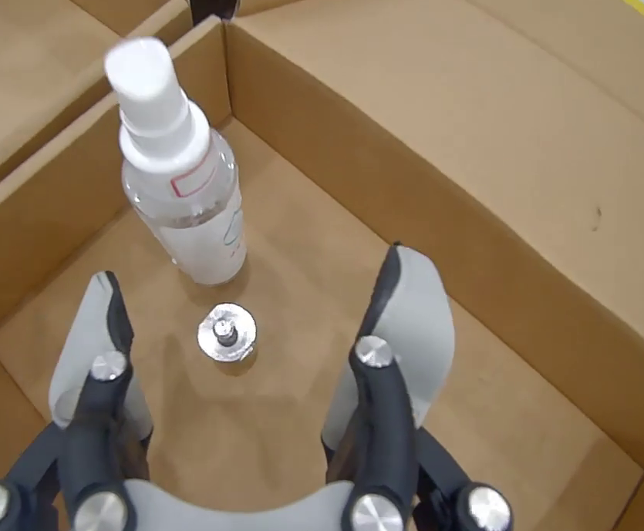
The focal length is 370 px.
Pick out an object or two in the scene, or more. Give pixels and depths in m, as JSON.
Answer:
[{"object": "spray bottle", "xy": [184, 185], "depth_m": 0.104}]

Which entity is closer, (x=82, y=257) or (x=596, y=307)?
(x=596, y=307)

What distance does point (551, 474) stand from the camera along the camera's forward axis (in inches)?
7.81

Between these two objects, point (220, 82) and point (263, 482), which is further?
point (220, 82)

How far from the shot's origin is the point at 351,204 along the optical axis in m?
0.221

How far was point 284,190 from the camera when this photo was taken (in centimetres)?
22.5

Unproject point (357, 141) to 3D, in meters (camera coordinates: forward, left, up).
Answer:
(0.182, -0.016, 0.060)

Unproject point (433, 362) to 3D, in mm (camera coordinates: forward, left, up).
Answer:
(93, -26, -23)

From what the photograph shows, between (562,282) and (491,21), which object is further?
(491,21)

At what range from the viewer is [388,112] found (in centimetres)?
17.2

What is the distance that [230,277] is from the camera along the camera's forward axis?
0.637ft

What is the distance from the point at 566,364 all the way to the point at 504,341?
30 millimetres

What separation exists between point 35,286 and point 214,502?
0.502ft

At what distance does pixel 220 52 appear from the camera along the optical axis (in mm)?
183

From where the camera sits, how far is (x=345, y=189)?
21.4 cm

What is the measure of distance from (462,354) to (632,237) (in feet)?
0.310

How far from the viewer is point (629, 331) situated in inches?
6.18

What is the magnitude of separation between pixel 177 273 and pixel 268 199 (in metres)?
0.070
